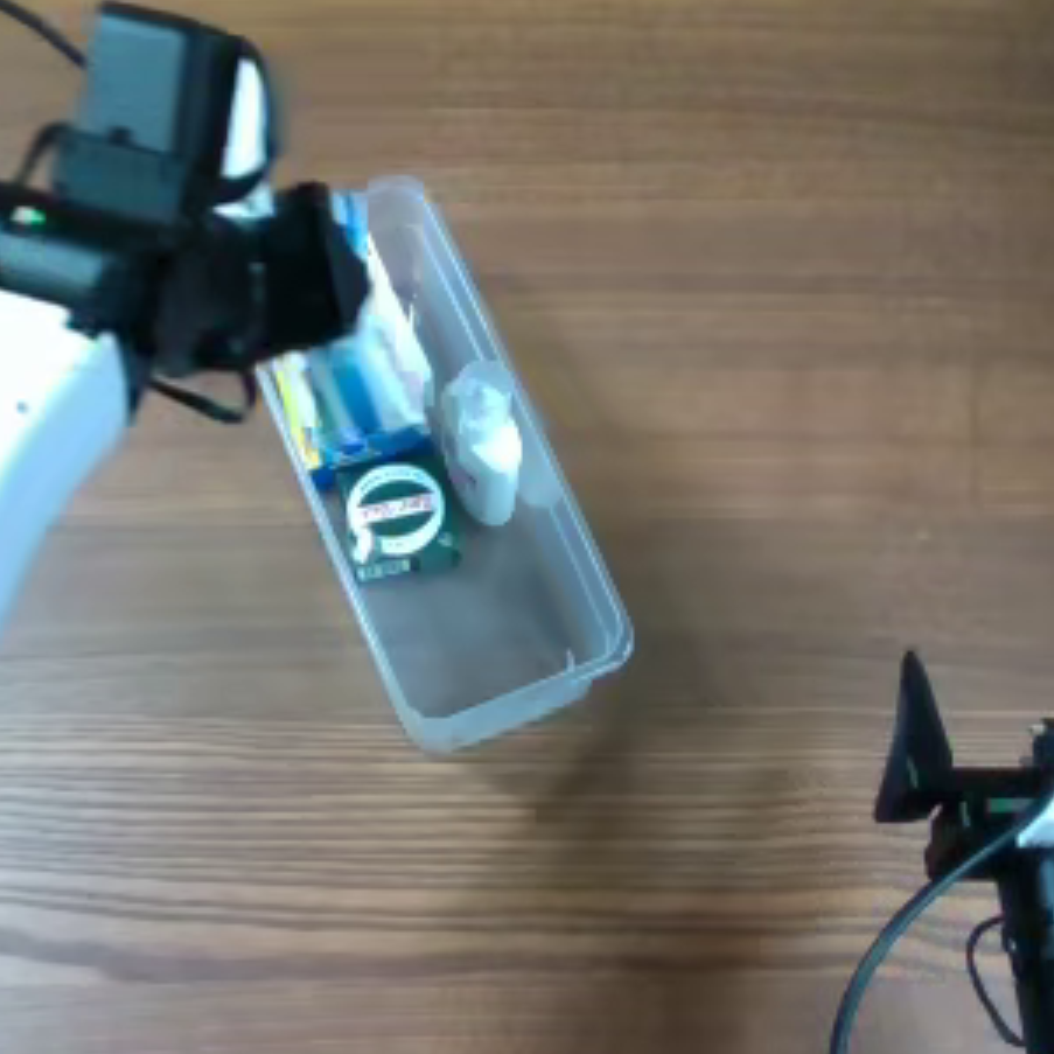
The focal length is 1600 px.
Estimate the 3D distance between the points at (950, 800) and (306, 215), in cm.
38.0
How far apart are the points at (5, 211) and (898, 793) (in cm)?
44.2
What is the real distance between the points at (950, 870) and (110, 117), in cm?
48.5
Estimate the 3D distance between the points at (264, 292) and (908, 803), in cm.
36.2
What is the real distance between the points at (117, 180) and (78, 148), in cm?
1.8
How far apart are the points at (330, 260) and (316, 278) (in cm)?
1.0
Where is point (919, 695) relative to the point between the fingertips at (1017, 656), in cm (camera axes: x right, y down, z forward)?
-5.6, 1.7, -3.0
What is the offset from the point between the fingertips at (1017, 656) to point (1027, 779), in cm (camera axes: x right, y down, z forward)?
-2.1, 5.1, -6.9
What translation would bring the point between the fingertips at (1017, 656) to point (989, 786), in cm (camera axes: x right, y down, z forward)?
-3.8, 5.4, -7.0
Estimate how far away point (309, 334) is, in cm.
70.5
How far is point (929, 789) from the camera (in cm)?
70.0
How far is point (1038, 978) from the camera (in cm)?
66.3
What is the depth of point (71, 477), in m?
0.542
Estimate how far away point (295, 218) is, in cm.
69.9
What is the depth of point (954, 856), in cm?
71.3
